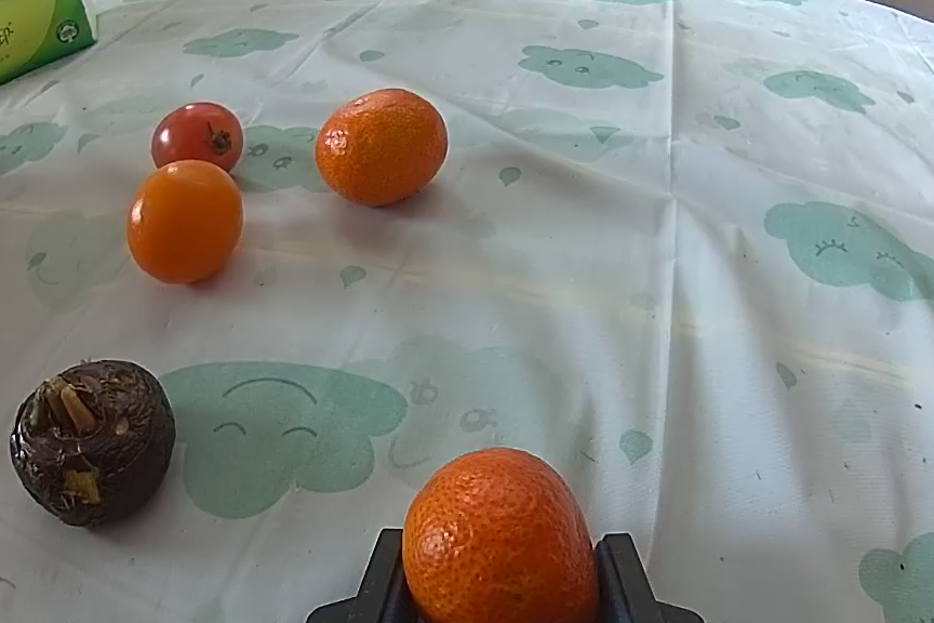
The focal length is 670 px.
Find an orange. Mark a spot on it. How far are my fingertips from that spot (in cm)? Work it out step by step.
Where the fingertips would meet: pixel (506, 562), depth ≈ 12.9 cm
Orange: pixel (495, 537), depth ≈ 9.7 cm
Forward = object depth - fingertip depth = 9.7 - 12.9 = -3.2 cm
Right of the fingertips ≈ -0.2 cm
Down from the fingertips ≈ -1.3 cm
Straight-line distance = √(forward² + right² + down²) = √((-3.2)² + (-0.2)² + (-1.3)²) = 3.5 cm
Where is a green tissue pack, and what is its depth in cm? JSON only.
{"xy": [9, 10], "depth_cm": 28.0}
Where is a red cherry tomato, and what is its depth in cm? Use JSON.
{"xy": [195, 132], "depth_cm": 19.7}
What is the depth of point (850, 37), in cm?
34.8
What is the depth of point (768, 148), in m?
0.238
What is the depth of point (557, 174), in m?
0.217
